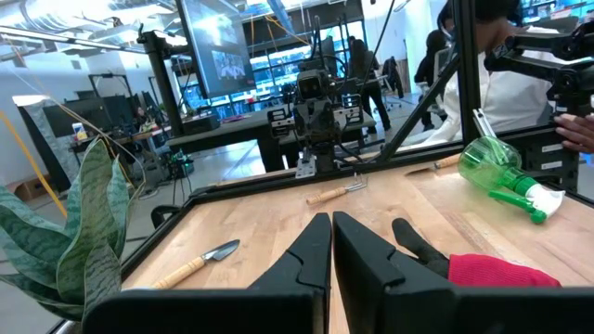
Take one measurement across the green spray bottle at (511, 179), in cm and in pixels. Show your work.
Actual span ~ 17.1 cm
Edges: (467, 147), (554, 211)
Span in pixels = sqrt((554 - 467)**2 + (211 - 147)**2) = 108 px
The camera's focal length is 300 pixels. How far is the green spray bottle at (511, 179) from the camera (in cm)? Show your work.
Depth = focal length * actual span / span in pixels = 300 * 17.1 / 108 = 47.5 cm
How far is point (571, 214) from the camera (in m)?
0.405
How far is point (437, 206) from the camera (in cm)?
51.3
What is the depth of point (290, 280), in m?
0.060
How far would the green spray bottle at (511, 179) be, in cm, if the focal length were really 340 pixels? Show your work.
Depth = focal length * actual span / span in pixels = 340 * 17.1 / 108 = 53.8 cm
